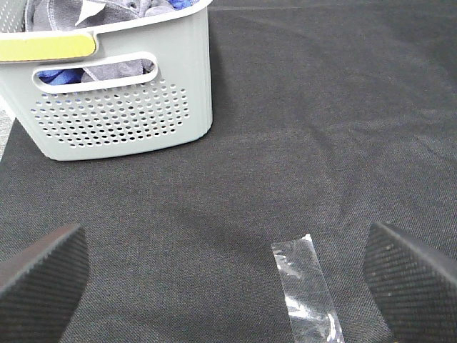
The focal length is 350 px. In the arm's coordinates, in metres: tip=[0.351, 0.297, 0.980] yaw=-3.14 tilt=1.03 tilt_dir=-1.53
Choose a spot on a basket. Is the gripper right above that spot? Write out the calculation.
Basket: at (156, 110)
Where the gripper would land: below the picture
Gap right in the picture ≈ -0.088 m
Gap up in the picture ≈ 0.246 m
Picture right, in the arm's axes = (cos(yaw), sin(yaw)) = (cos(-3.14), sin(-3.14)) = (-1.000, -0.002)
Picture up, in the arm's axes = (-sin(yaw), cos(yaw)) = (0.002, -1.000)
Move = gap right × picture right + gap up × picture up = -0.088 × (-1.000, -0.002) + 0.246 × (0.002, -1.000) = (0.088, -0.246) m
New position = tip + move = (0.351, 0.297) + (0.088, -0.246) = (0.439, 0.051) m
Distance to move = √(0.088² + (-0.246)²) = 0.261 m
Lined up (within 0.02 m)? 0.261 ≥ 0.02, so no
